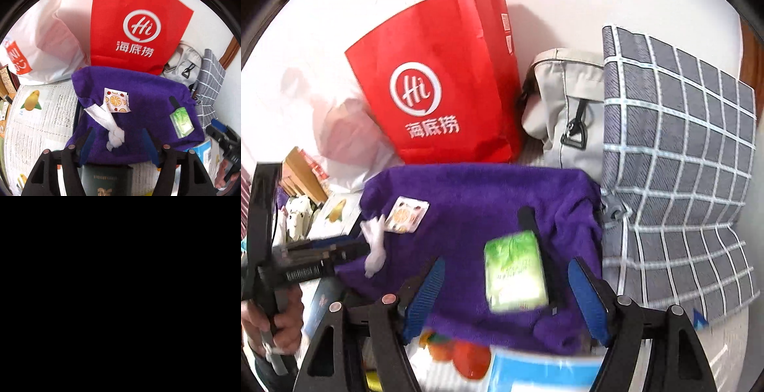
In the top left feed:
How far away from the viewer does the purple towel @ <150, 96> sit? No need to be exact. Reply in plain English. 10 inches.
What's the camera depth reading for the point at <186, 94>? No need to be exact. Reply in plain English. Roughly 10 inches.
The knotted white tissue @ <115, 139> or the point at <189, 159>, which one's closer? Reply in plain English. That's the point at <189, 159>.
